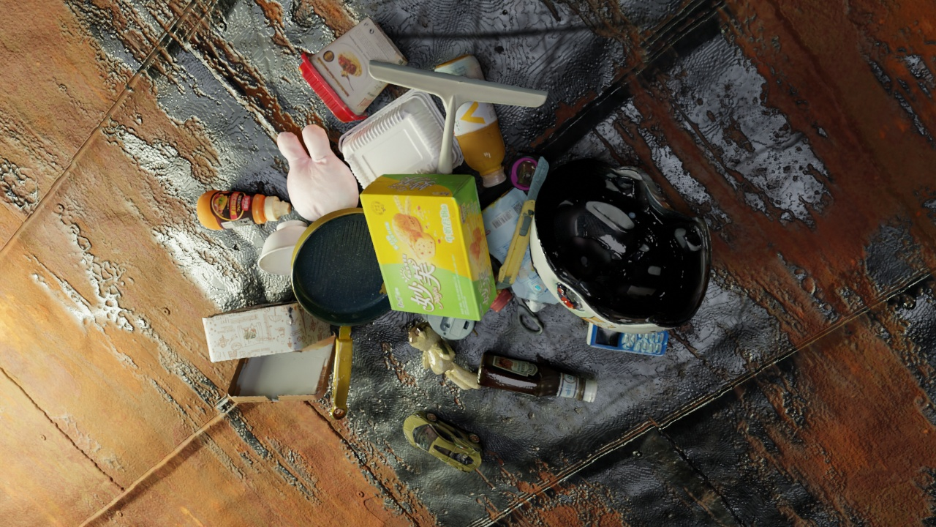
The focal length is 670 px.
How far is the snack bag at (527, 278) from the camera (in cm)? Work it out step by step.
Edge pixels: (512, 188), (547, 304)
Actual span ≈ 19.0 cm
Span in the image = √((547 - 512)² + (304 - 188)²) = 121 px
Distance = focal length · actual span / span in the image = 670 · 19.0 / 121 = 105.2 cm
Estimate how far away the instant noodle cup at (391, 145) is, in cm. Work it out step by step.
Edge pixels: (353, 174), (443, 115)
Actual span ≈ 16.5 cm
Span in the image = √((443 - 353)² + (174 - 115)²) = 108 px
Distance = focal length · actual span / span in the image = 670 · 16.5 / 108 = 102.4 cm
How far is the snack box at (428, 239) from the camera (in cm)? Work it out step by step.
Edge pixels: (429, 174), (429, 314)
Actual span ≈ 20.7 cm
Span in the image = 314 - 174 = 140 px
Distance = focal length · actual span / span in the image = 670 · 20.7 / 140 = 99.1 cm
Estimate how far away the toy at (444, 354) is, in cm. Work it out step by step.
Edge pixels: (416, 324), (477, 389)
Actual span ≈ 15.3 cm
Span in the image = √((477 - 416)² + (389 - 324)²) = 89 px
Distance = focal length · actual span / span in the image = 670 · 15.3 / 89 = 115.2 cm
